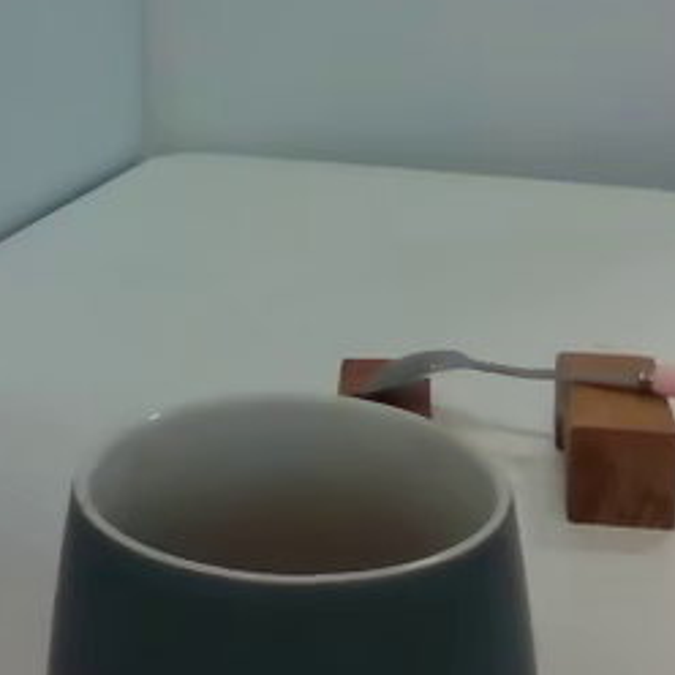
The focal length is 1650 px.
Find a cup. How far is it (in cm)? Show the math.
Pixel: (292, 657)
Edge pixels: (55, 605), (529, 605)
Size in pixels = 529 - 55 = 474 px
True size ≈ 8.0 cm
Distance from the camera = focal length × true size / size in pixels = 1650 × 8.0 / 474 = 27.8 cm
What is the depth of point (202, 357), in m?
0.604
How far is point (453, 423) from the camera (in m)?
0.538
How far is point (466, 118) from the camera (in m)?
0.844
